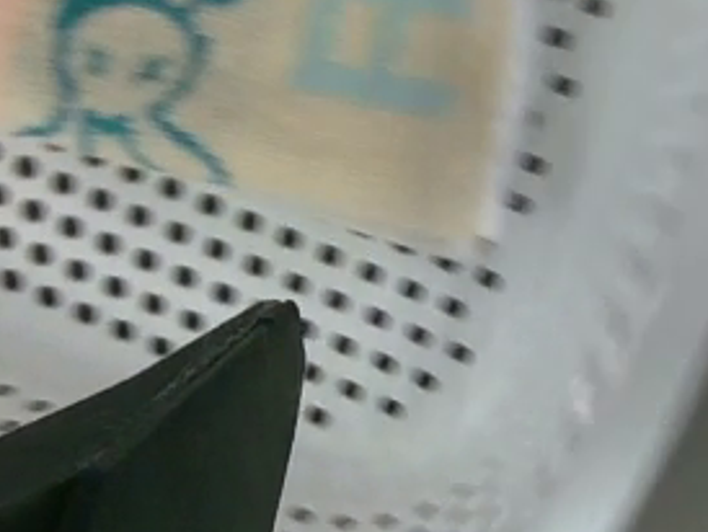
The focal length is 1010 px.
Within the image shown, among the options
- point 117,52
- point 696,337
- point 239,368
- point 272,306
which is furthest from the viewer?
point 117,52

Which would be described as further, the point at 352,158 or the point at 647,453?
the point at 352,158

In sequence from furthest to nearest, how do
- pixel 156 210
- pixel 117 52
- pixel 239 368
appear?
1. pixel 156 210
2. pixel 117 52
3. pixel 239 368

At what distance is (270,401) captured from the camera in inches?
5.41

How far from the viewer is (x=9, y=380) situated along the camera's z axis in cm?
29.9

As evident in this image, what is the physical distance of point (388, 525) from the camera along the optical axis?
0.835ft

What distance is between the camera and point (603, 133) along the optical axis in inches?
9.66

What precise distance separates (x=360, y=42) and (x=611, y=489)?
0.398 feet

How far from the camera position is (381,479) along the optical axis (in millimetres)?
276

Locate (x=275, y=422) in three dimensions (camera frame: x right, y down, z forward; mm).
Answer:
(-10, 21, 141)

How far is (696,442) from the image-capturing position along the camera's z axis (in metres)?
0.256

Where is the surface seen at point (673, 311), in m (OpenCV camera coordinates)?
(0.054, 0.008, 0.167)

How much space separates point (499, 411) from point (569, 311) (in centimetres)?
3.2

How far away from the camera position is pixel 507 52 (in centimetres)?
23.2

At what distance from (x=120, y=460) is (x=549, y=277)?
17.6 centimetres

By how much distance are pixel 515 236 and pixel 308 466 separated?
0.085 metres

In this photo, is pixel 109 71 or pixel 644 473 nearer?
pixel 644 473

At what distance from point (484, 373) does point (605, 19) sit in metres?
0.097

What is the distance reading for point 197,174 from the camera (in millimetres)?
255

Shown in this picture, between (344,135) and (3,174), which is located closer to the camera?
(344,135)

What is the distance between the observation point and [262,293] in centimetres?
28.2

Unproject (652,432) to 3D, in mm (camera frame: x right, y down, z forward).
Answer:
(52, 29, 172)

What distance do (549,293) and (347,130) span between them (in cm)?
6.6
